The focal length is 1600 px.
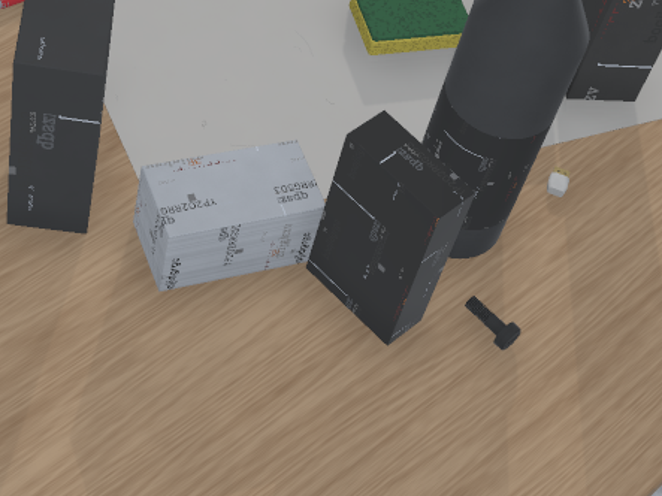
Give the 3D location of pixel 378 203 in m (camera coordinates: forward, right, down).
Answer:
(1.150, 0.034, -0.032)

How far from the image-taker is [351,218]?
118.5cm

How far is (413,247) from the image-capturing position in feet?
3.76

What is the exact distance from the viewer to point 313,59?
4.597 ft

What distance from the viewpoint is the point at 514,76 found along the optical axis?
3.698 ft

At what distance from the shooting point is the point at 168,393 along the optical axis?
3.869ft

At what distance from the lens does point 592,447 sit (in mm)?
1221

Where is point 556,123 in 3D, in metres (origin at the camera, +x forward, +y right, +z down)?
(1.412, 0.200, -0.111)

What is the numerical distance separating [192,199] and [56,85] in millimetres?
142

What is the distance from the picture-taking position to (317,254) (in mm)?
1246

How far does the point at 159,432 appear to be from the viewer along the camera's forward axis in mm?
1159

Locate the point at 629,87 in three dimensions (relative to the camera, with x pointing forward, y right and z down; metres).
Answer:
(1.428, 0.268, -0.144)

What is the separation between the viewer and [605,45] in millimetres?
1377

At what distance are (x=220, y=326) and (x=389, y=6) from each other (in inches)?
14.37
